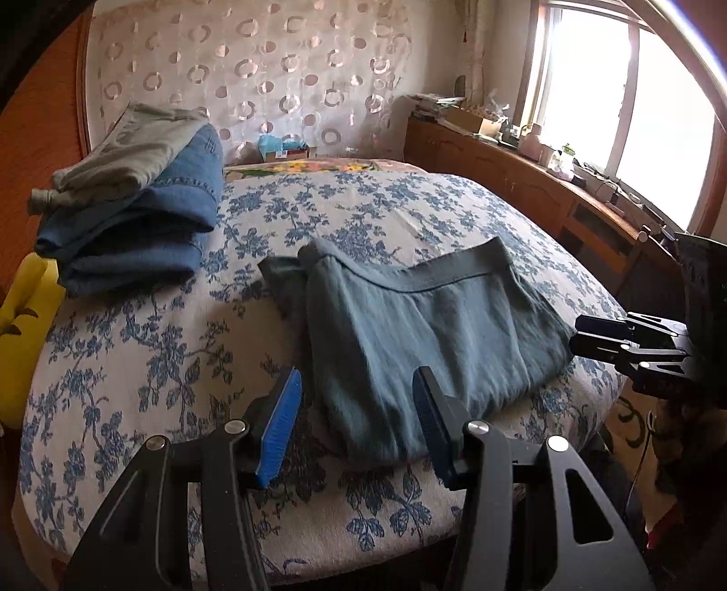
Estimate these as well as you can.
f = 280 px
> Need to know if the spot at x=308, y=87 is further from the camera than the spot at x=526, y=269. True or false?
True.
> Need to know if the spot at x=323, y=259 is further from the camera than the spot at x=530, y=123. True or false?
False.
> Need to know if the spot at x=531, y=177 is further from the camera than the spot at x=378, y=64. True or false?
False.
